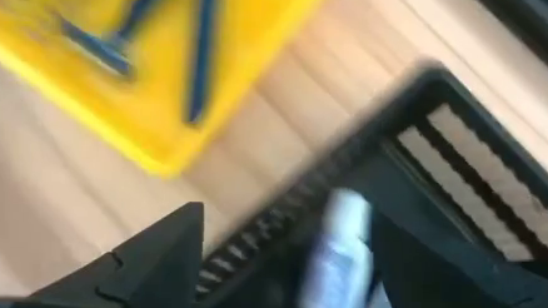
Question: Would a person carrying the white tube seen at column 337, row 259 over to the black bin seen at column 487, row 172 have to move it toward the right or the left side of the photo?
A. right
B. left
Answer: A.

Question: Which way, up or down in the image, would the black bin seen at column 487, row 172 have to slide to end up at the white tube seen at column 337, row 259?
A. up
B. down
Answer: B.

